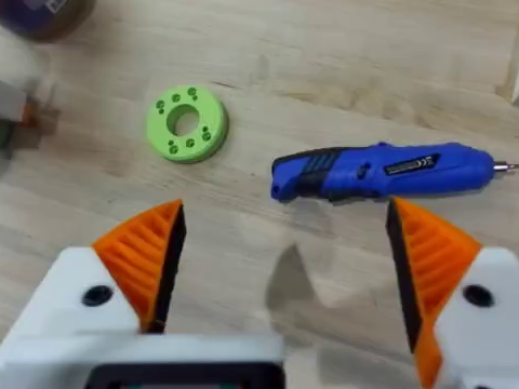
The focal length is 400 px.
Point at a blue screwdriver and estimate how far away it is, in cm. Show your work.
Position in the image: (382, 171)
Endpoints: (272, 177), (508, 162)
Size in the image = √((508 - 272)² + (177 - 162)²) = 236 px
Actual size ≈ 21.8 cm
Distance from the camera = focal length × actual size / size in the image = 400 × 21.8 / 236 = 36.9 cm
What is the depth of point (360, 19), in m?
0.446
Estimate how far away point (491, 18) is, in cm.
42.1
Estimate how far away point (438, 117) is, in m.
0.405
